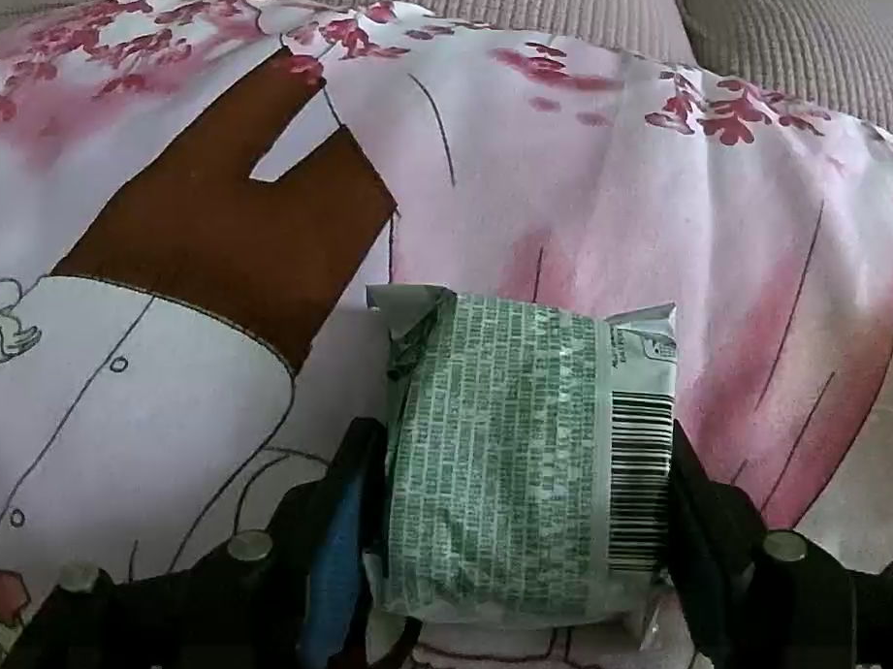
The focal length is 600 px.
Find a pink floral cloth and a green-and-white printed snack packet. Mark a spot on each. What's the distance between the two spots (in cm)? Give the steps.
Pink floral cloth: pixel (822, 242), depth ≈ 17.8 cm
Green-and-white printed snack packet: pixel (531, 422), depth ≈ 10.0 cm
Offset in the image plane ≈ 10.6 cm
Depth offset = 17.8 − 10.0 = 7.8 cm
Distance = √(offset in the image plane² + depth offset²) = √(10.6² + 7.8²) = 13.2 cm
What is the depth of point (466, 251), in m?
0.151
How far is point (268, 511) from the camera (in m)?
0.103
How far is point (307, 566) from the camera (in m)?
0.072
